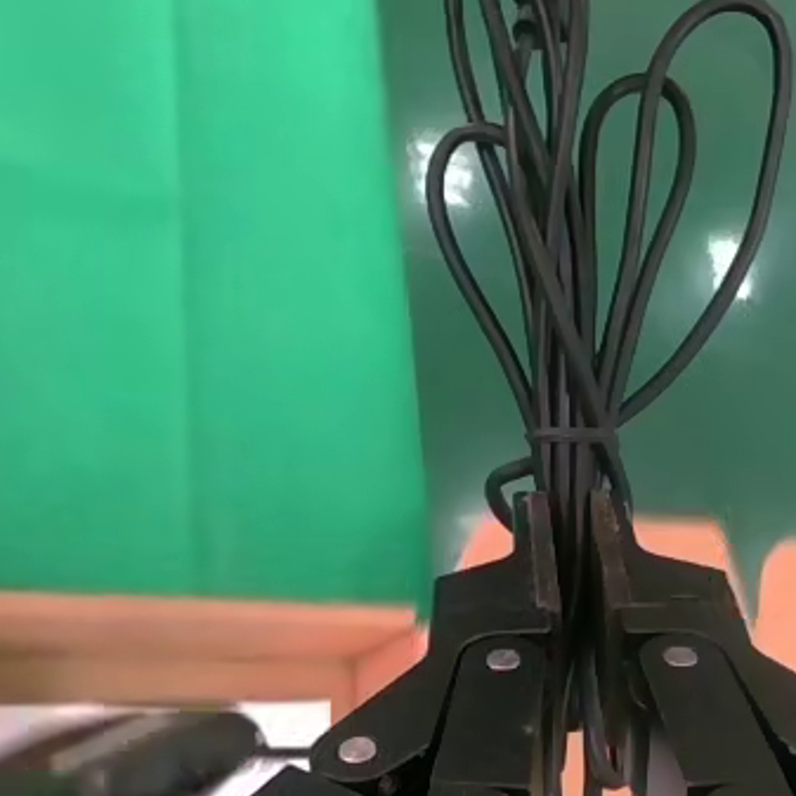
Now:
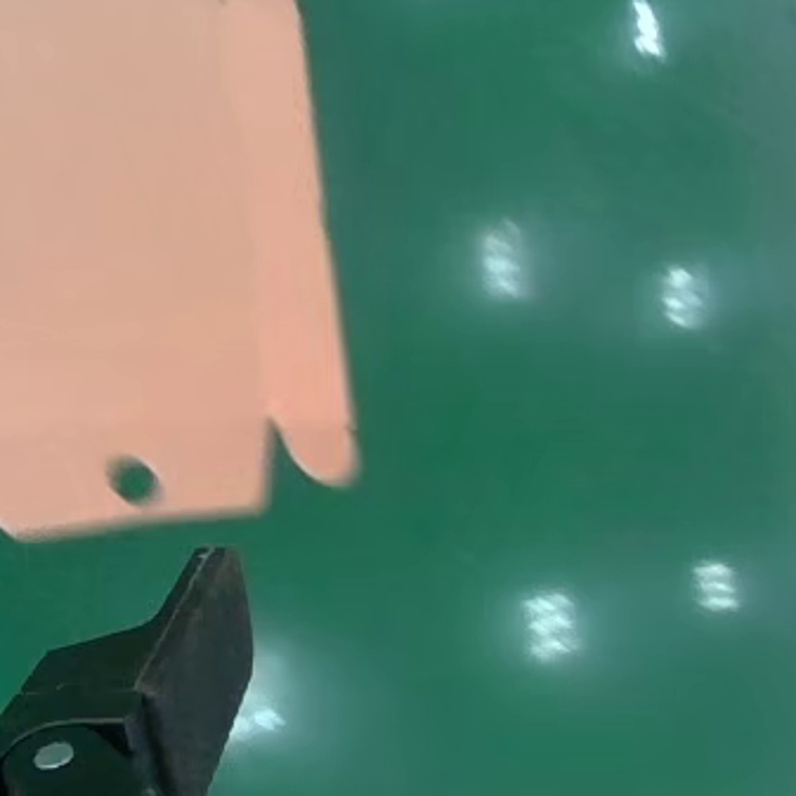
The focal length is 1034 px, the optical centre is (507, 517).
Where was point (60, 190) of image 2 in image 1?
out of view
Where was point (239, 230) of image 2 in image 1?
out of view
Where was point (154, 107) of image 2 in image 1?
hidden
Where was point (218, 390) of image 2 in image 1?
out of view
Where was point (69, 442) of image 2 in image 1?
out of view
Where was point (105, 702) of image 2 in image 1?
on the gripper
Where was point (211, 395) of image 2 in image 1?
out of view
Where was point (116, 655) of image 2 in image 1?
on the gripper
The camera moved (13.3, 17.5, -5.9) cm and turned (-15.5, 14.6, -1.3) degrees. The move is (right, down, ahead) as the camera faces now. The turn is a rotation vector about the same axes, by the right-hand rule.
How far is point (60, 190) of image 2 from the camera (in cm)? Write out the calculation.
Same point in image 1: out of view, so can't triangulate
Estimated depth: about 44.1 cm
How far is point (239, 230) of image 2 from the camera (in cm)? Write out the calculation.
Same point in image 1: out of view, so can't triangulate
Estimated depth: about 51.4 cm
